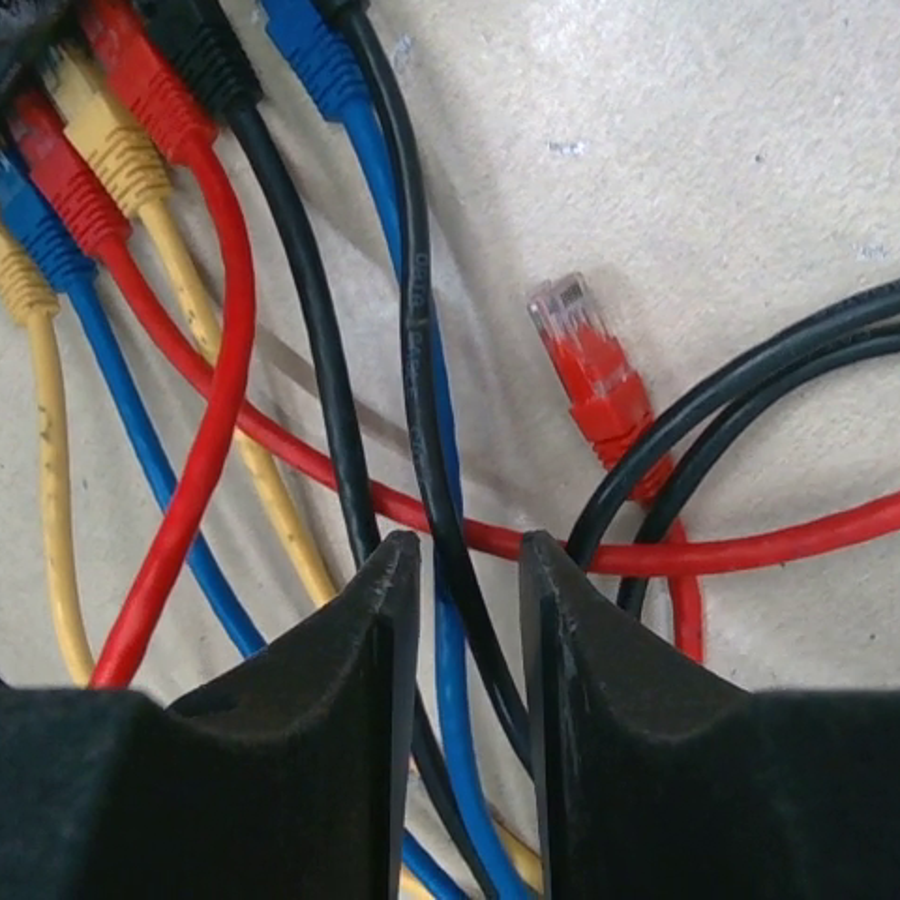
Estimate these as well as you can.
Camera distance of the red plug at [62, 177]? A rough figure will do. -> 7 in.
